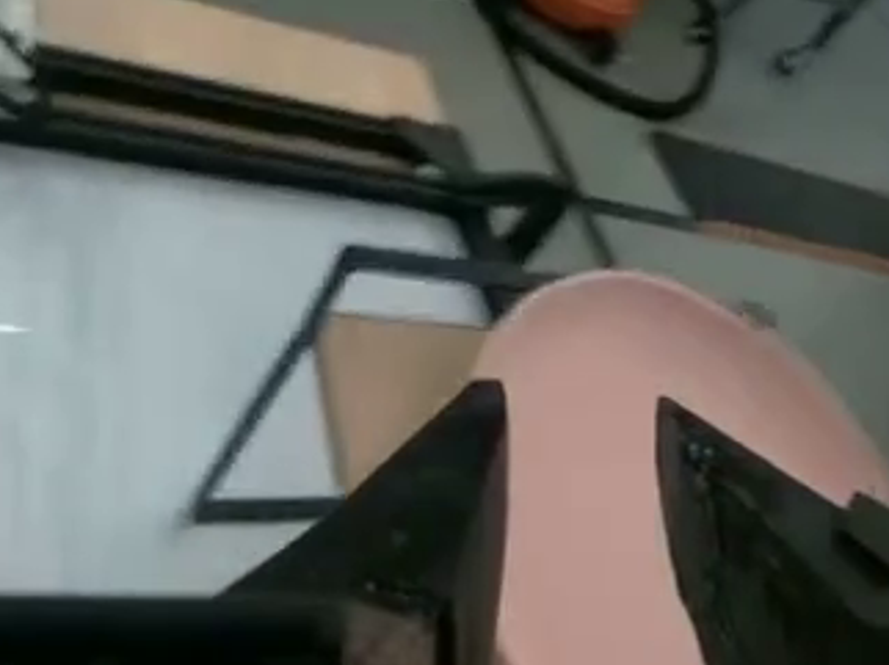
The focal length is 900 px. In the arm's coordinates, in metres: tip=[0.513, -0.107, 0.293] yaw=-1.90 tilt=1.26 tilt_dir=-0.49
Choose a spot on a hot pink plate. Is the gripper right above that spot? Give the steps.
Hot pink plate: pixel (617, 340)
Where the gripper would land: below the image
Gap right in the image ≈ 0.114 m
Gap up in the image ≈ 0.174 m
Image right, in the arm's axes = (cos(yaw), sin(yaw)) = (cos(-1.90), sin(-1.90)) = (-0.323, -0.946)
Image up, in the arm's axes = (-sin(yaw), cos(yaw)) = (0.946, -0.323)
Move = gap right × image right + gap up × image up = 0.114 × (-0.323, -0.946) + 0.174 × (0.946, -0.323) = (0.128, -0.164) m
Goal = tip + move = (0.513, -0.107) + (0.128, -0.164) = (0.641, -0.271) m
Length of the move = √(0.128² + (-0.164)²) = 0.208 m
Lined up (within 0.02 m)? 0.208 ≥ 0.02, so no
